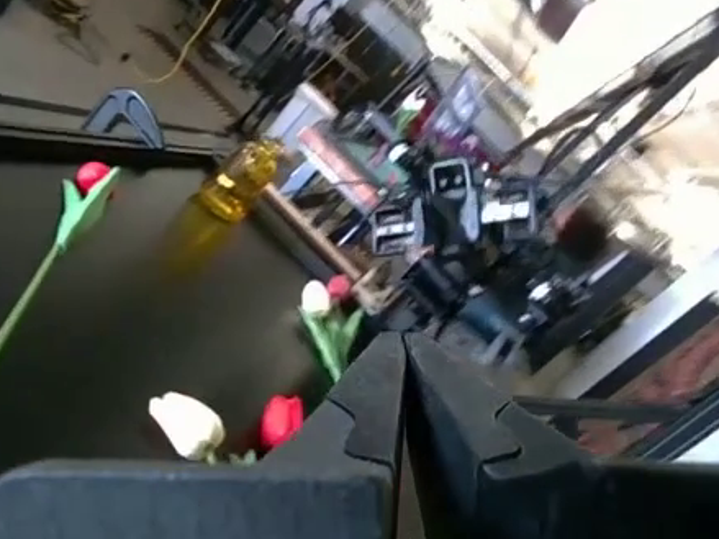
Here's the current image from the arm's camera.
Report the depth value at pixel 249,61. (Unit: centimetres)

Close to 513.5 cm.

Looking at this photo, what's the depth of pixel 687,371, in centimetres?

Depth: 328.8 cm.

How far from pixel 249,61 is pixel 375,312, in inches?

Estimated: 195.3 in.

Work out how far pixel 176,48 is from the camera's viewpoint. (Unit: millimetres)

The camera is 5044 mm from pixel 176,48.

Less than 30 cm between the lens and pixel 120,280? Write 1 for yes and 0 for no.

0

